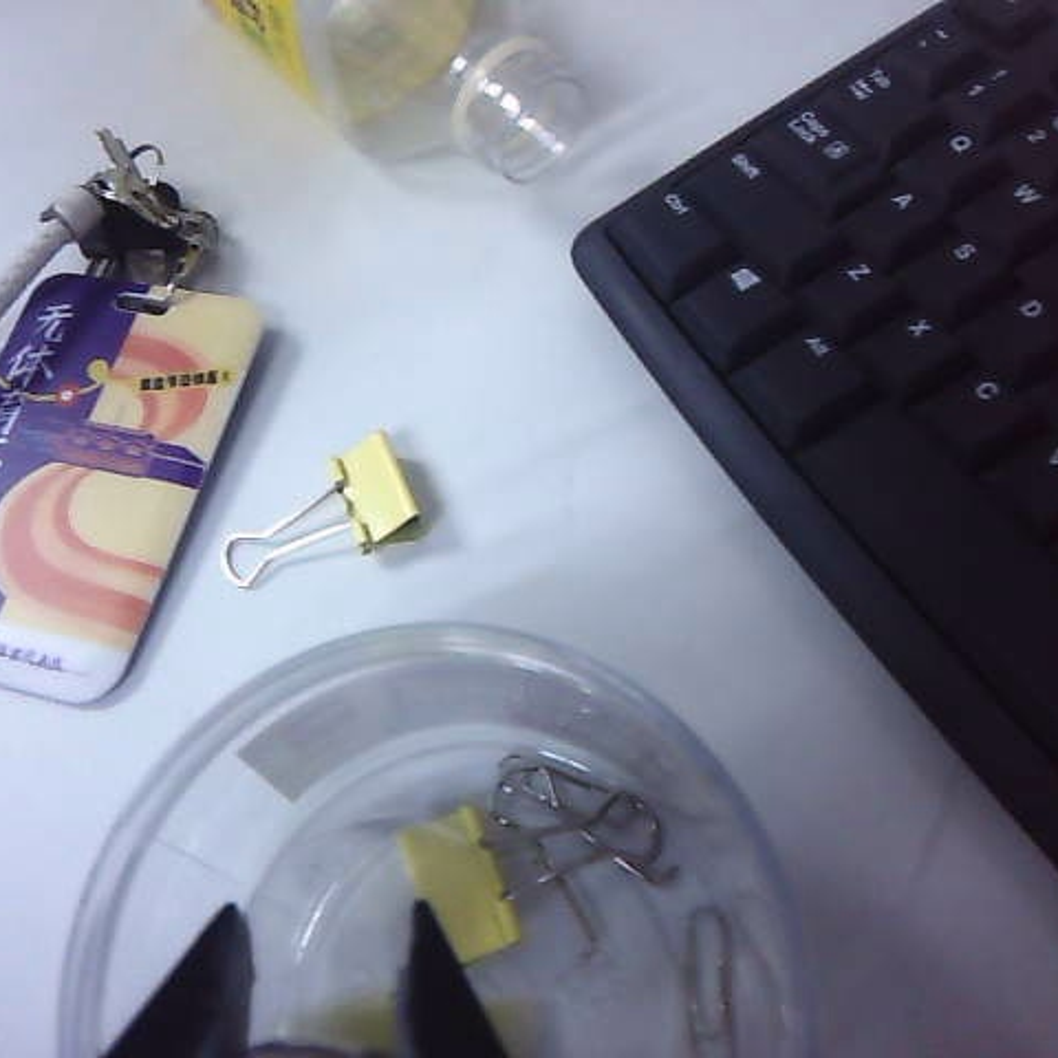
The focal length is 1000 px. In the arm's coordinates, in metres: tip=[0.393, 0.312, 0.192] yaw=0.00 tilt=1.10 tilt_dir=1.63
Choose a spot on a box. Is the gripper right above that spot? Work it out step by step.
Box: at (373, 644)
Where the gripper would land: (440, 1024)
Gap right in the picture ≈ -0.016 m
Gap up in the picture ≈ 0.075 m
Picture right, in the arm's axes = (cos(yaw), sin(yaw)) = (cos(0.00), sin(0.00)) = (1.000, 0.000)
Picture up, in the arm's axes = (-sin(yaw), cos(yaw)) = (0.000, 1.000)
Move = gap right × picture right + gap up × picture up = -0.016 × (1.000, 0.000) + 0.075 × (0.000, 1.000) = (-0.016, 0.075) m
Target = tip + move = (0.393, 0.312) + (-0.016, 0.075) = (0.377, 0.387) m
Length of the move = √((-0.016)² + 0.075²) = 0.077 m
Lined up (within 0.02 m)? 0.077 ≥ 0.02, so no
